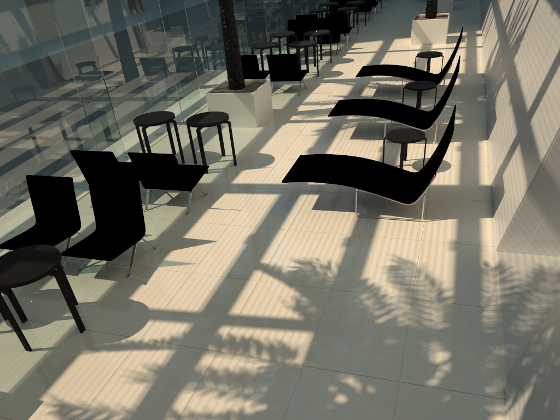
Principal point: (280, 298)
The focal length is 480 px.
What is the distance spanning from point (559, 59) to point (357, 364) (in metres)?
4.00

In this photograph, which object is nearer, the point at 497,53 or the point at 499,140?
the point at 499,140

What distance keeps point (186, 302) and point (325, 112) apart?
20.9 ft

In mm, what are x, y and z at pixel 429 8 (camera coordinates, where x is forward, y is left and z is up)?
(13849, -4329, 8431)

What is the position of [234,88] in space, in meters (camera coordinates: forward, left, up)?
(9.40, 0.89, 4.14)

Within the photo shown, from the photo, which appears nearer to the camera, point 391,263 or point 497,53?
point 391,263

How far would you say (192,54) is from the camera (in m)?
9.09

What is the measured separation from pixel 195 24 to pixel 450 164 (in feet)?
20.9

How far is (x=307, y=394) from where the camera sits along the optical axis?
391cm

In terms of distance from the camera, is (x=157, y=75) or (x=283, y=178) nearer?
(x=283, y=178)

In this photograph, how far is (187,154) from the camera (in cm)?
853

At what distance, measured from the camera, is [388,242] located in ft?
18.5

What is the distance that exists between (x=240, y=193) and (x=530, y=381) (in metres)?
4.90

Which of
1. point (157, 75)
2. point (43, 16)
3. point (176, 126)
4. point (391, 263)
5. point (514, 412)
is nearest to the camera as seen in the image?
point (514, 412)

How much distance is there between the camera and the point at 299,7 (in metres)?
15.7

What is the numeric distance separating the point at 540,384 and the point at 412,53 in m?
12.7

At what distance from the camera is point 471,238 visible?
18.2 feet

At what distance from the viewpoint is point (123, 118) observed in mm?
8149

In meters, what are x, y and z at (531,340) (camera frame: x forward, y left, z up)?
(3.52, -1.86, -0.31)

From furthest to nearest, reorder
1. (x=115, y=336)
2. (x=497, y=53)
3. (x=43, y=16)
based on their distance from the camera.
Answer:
(x=497, y=53) > (x=43, y=16) > (x=115, y=336)

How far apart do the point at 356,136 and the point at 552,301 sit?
16.7 feet

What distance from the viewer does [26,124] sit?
247 inches

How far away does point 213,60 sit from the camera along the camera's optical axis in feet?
35.8
